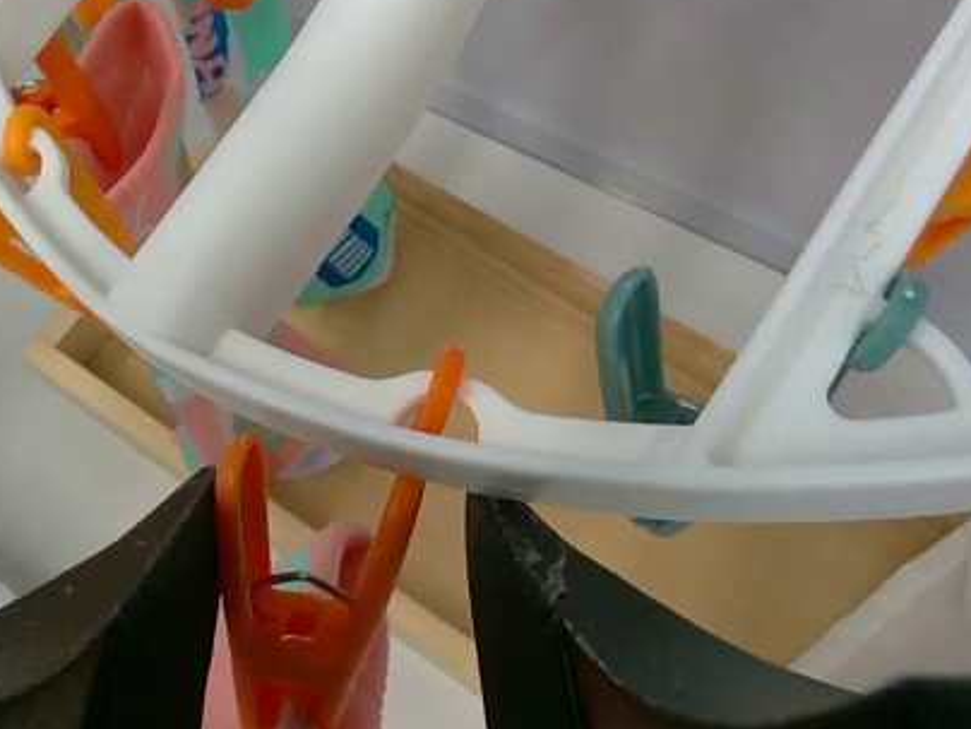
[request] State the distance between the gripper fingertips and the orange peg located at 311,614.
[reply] 0.021 m.
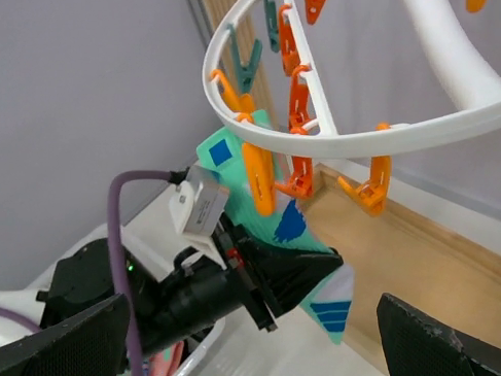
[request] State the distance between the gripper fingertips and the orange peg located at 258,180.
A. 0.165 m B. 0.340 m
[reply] A. 0.165 m
